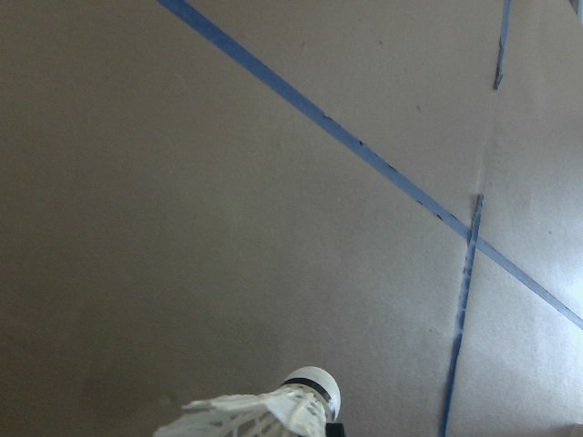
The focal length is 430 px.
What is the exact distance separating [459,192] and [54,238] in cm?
28.4

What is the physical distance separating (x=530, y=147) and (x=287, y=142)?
0.312 m

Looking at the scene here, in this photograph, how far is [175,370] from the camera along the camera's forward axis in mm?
181

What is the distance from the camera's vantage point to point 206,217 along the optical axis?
0.648 ft

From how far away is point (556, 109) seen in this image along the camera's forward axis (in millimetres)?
480

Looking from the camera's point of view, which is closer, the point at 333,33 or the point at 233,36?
the point at 233,36

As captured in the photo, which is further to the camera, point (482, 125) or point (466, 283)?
point (482, 125)

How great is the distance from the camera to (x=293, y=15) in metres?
0.246

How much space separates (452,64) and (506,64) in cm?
10.4

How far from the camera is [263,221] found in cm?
21.7

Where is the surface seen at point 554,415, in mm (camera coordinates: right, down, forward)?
(244, 176, 395)

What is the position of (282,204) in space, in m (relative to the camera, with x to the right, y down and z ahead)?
(-0.004, -0.011, 0.226)

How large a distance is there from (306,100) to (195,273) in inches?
4.67

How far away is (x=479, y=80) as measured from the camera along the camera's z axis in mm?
377

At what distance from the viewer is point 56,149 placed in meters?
0.162

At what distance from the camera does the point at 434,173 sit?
1.039ft

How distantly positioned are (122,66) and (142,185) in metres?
0.051

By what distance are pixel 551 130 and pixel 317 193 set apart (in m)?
0.361

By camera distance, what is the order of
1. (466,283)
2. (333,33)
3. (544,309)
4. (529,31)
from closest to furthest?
(333,33)
(466,283)
(544,309)
(529,31)

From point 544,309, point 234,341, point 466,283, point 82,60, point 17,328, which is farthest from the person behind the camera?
point 544,309

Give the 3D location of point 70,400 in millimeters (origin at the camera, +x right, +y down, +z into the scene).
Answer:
(-81, 64, 156)

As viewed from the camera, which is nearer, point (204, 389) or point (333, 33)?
point (204, 389)

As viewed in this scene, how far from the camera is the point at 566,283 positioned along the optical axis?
1.456 feet
